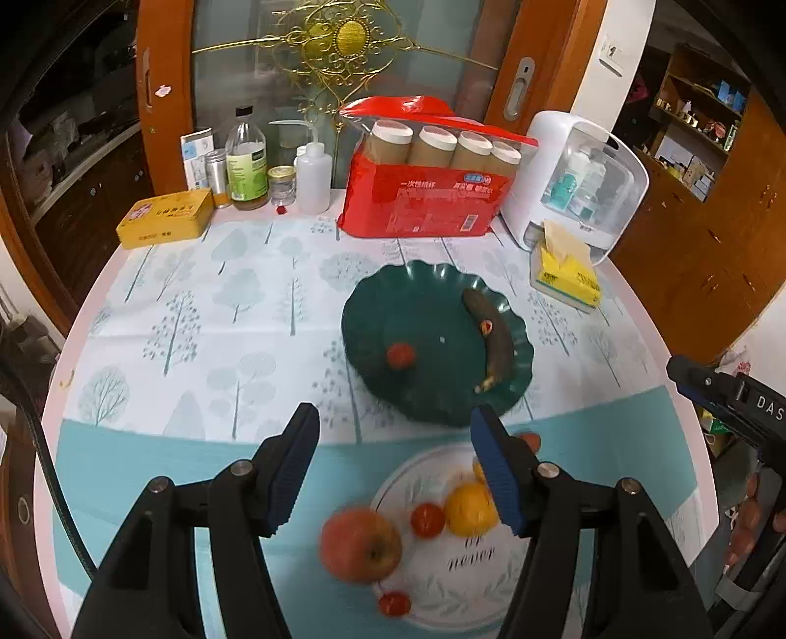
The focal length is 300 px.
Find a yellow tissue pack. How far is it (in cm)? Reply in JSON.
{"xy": [568, 275], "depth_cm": 44.7}
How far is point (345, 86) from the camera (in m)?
0.427
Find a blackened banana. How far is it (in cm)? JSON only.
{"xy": [494, 334], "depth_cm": 36.1}
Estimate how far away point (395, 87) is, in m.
0.448
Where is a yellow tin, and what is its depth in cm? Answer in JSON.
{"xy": [165, 219], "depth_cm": 38.0}
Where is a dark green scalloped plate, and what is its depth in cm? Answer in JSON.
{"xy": [433, 305], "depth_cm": 40.8}
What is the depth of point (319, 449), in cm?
27.6
